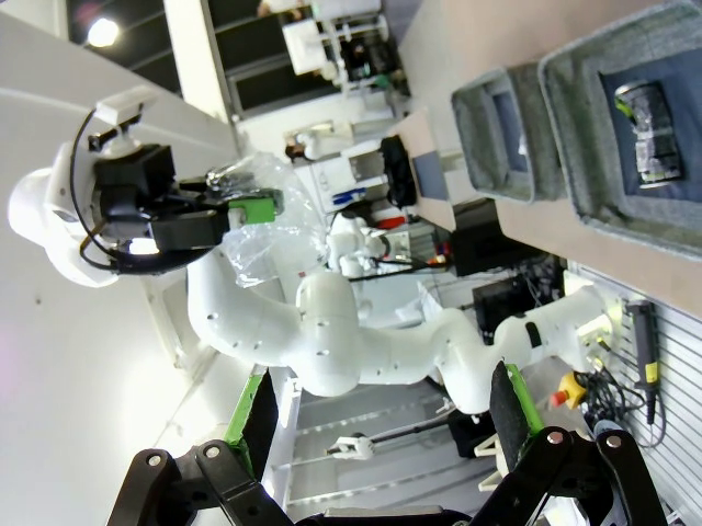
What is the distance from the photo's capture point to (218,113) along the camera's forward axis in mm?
5516

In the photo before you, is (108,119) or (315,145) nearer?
(108,119)

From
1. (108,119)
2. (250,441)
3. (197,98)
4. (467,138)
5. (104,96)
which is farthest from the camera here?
(197,98)

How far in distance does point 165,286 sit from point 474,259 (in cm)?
210.1

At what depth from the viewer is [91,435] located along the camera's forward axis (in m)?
1.510

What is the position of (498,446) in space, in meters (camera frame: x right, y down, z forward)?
(0.869, 1.012, 2.084)

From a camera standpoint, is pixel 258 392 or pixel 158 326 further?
pixel 158 326

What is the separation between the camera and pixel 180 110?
3.856 metres

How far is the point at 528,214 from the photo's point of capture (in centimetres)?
76.9

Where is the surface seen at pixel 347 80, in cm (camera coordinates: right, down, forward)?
(-2.2, -240.1, 466.0)

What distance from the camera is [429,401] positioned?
14.438 ft

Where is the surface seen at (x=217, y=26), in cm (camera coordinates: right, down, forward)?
(-209.5, -392.7, 537.1)

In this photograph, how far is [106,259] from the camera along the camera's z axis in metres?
0.341

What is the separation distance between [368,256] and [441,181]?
20.26 inches

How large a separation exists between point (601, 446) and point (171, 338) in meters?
2.827

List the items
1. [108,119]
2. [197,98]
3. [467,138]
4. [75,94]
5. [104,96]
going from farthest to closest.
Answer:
[197,98] > [104,96] > [75,94] > [467,138] > [108,119]

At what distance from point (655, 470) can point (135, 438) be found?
7.323 feet

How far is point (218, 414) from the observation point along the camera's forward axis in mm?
2883

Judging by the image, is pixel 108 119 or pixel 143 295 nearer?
pixel 108 119

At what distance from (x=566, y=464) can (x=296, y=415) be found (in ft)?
16.084

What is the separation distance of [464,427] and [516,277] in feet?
4.307

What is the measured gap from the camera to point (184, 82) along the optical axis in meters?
5.332

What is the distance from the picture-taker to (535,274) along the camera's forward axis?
2580 mm
